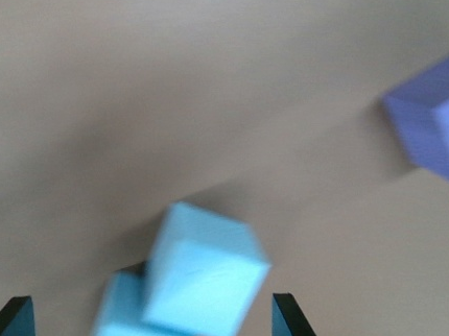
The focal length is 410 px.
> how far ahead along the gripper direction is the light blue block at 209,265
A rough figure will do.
8 centimeters
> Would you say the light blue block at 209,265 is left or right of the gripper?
right
